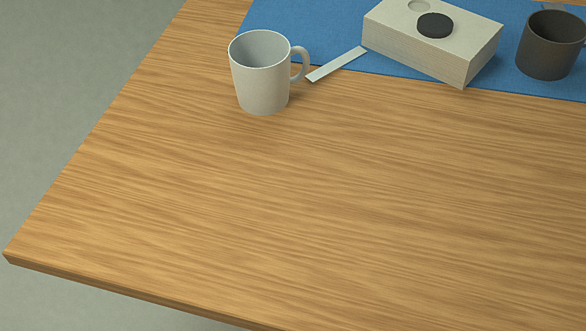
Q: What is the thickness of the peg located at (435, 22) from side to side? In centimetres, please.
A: 5.1 cm
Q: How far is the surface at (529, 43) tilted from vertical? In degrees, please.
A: 0°
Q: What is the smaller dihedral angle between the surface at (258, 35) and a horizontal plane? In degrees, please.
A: 89°
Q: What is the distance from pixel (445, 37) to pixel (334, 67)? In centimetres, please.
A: 16.3 cm
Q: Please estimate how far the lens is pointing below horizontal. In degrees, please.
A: 49°
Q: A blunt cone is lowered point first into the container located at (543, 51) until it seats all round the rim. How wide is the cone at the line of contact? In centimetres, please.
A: 7.8 cm
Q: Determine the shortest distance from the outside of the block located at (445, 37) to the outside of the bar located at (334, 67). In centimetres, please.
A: 0.8 cm
